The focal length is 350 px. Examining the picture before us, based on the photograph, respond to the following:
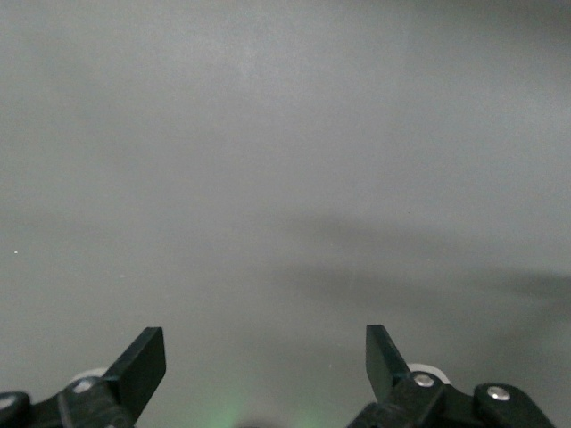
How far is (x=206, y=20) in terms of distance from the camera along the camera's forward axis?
46.9cm

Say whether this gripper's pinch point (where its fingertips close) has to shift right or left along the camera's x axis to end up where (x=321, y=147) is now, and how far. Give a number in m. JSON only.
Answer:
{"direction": "right", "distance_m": 0.059}

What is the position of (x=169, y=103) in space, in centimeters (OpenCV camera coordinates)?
(-17.3, -16.6, 50.1)

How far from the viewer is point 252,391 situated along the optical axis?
62.4 cm

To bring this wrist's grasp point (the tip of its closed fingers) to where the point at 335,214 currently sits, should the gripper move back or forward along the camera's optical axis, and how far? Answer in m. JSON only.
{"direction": "forward", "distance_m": 0.363}

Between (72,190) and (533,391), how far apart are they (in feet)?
2.742

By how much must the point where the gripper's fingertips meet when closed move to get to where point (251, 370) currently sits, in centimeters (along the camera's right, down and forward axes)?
(-5.6, 20.9, 44.7)

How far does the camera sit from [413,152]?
0.496 meters

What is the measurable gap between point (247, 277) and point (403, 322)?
0.267 metres

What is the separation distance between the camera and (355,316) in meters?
0.570

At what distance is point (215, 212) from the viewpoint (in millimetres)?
539

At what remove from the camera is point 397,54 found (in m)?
0.464

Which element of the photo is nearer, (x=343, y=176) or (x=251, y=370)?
(x=343, y=176)

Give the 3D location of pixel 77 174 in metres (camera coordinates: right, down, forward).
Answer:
(-0.331, -0.068, 0.538)

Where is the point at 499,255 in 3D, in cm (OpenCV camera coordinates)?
(32.4, 5.8, 52.7)

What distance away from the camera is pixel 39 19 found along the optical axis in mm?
483

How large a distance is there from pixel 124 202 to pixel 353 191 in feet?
1.177

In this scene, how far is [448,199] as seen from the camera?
510mm

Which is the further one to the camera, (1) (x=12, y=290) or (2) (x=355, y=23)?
(1) (x=12, y=290)

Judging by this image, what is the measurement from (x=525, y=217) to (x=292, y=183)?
0.350 metres

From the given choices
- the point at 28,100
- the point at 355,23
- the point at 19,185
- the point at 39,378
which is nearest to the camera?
the point at 355,23

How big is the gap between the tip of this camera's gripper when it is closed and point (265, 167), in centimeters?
37.8

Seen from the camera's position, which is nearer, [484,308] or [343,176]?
[343,176]

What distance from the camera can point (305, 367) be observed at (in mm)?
603

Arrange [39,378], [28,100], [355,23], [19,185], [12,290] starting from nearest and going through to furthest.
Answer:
[355,23]
[28,100]
[19,185]
[12,290]
[39,378]

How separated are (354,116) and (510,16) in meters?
0.231

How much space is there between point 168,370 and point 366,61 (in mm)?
609
